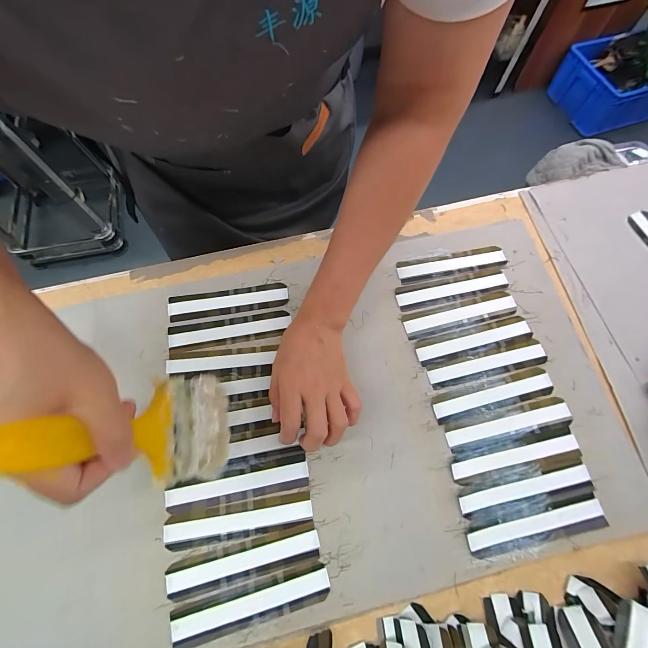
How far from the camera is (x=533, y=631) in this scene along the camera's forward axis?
0.280m

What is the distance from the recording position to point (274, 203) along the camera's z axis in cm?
52.9

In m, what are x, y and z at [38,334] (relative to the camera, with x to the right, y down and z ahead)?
(-0.169, 0.006, 0.189)

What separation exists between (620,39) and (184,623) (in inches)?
92.56

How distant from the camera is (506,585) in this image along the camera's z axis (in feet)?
0.986

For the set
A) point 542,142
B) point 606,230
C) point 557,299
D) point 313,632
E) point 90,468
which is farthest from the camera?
point 542,142

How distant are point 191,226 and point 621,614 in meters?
0.667

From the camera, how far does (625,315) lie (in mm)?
397

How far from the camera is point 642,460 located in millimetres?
338

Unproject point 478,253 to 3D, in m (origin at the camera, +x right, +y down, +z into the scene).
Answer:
(0.201, -0.092, 0.417)

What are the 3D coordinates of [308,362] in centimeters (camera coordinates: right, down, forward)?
(-1.5, 3.7, 30.8)

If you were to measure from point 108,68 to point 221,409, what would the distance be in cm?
25.9

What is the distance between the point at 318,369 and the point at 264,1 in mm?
256

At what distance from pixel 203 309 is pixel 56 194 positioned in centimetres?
94.5

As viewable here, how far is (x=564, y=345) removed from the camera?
373 mm

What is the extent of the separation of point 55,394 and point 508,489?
0.395 m

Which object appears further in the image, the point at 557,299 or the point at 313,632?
the point at 557,299

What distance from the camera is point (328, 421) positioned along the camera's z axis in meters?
0.296

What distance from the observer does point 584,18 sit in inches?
50.87

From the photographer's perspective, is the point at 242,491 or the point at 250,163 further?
the point at 250,163

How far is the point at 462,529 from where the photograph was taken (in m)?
0.314

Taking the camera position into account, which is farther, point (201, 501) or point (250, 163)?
point (250, 163)

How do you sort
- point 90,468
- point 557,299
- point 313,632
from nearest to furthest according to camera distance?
1. point 90,468
2. point 313,632
3. point 557,299
